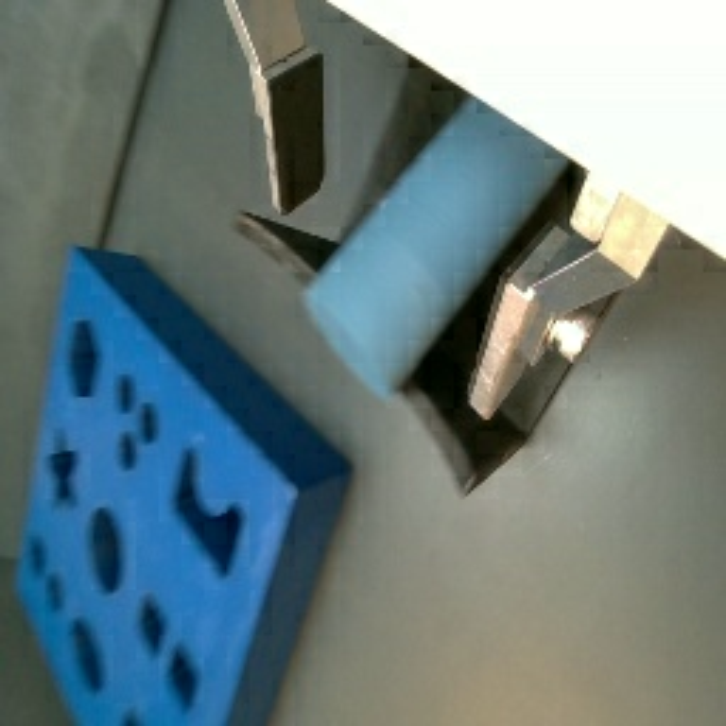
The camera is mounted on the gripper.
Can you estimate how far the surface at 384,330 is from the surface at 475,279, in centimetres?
They're about 3.6cm apart.

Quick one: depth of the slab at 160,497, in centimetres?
Around 25.5cm.

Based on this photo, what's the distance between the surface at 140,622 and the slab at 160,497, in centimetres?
It's about 6.6cm.

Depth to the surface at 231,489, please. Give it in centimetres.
Roughly 22.2cm.

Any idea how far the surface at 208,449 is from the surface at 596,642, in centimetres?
Estimated: 18.9cm.

